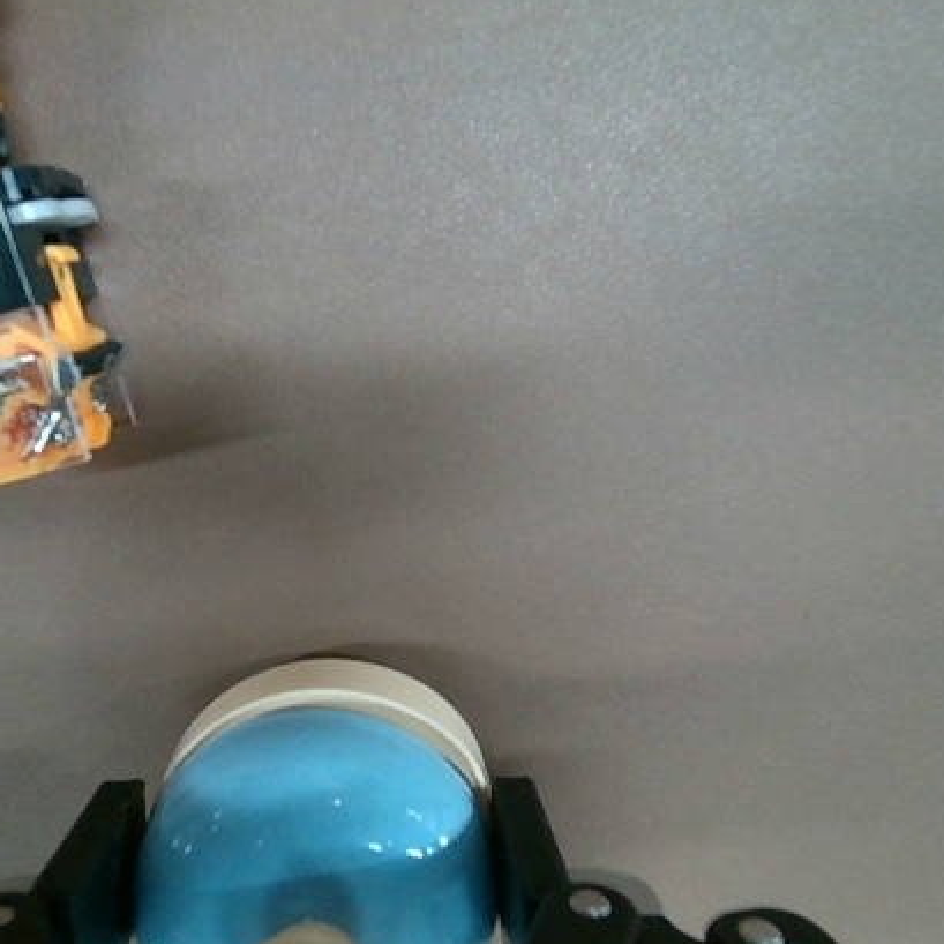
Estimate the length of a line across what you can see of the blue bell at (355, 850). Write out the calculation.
Real size ≈ 5.3 cm
Edges: (141, 850), (490, 850)
Size in the image = 490 - 141 = 349 px
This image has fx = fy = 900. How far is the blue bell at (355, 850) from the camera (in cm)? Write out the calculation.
Distance = focal length · real size / size in the image = 900 · 5.3 / 349 = 13.7 cm
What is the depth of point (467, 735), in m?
0.153
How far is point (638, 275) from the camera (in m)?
0.150
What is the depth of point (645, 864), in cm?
17.3
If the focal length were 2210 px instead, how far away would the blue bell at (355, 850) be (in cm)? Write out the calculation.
Distance = focal length · real size / size in the image = 2210 · 5.3 / 349 = 33.6 cm
